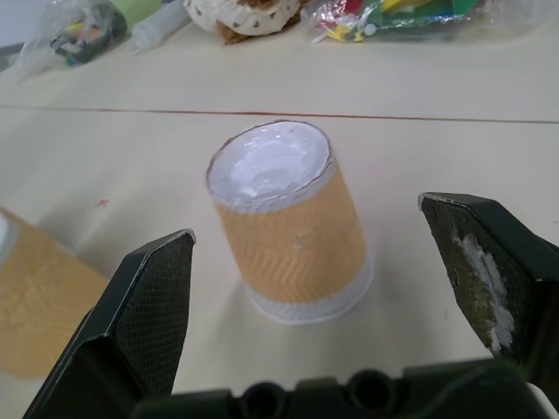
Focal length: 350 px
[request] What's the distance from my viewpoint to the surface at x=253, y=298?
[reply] 0.171 meters
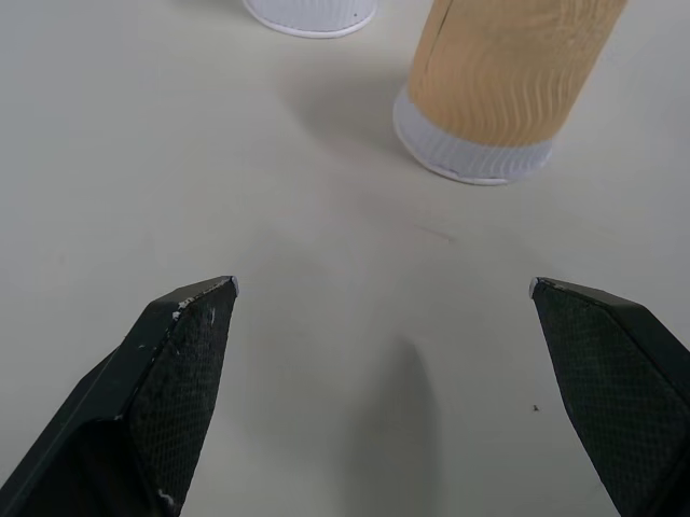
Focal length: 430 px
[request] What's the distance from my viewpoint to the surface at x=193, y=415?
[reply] 0.073 meters
